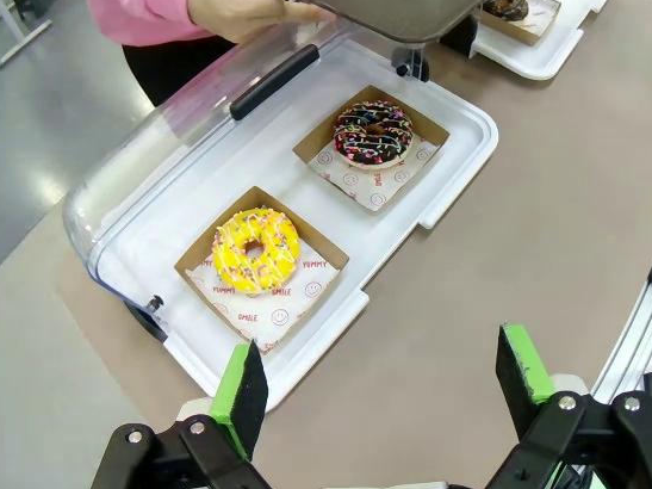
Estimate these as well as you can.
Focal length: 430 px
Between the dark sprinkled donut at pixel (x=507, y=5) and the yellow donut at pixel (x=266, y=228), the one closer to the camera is the yellow donut.
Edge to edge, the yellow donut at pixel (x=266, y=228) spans 9.2cm.
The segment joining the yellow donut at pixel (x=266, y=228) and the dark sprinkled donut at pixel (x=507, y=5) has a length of 53.5cm.
